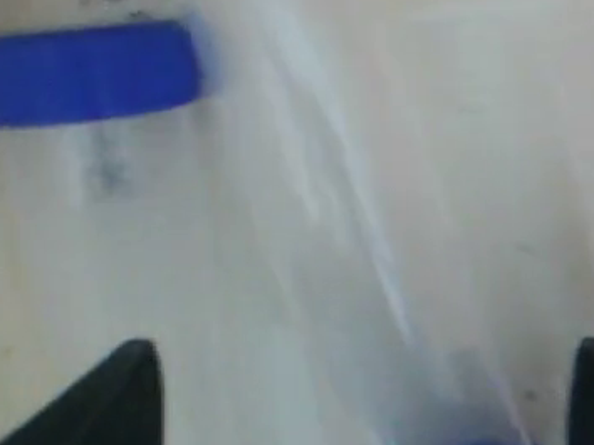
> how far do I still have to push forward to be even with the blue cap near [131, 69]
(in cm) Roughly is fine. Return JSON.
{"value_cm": 2}
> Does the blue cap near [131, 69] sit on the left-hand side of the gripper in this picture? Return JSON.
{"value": true}
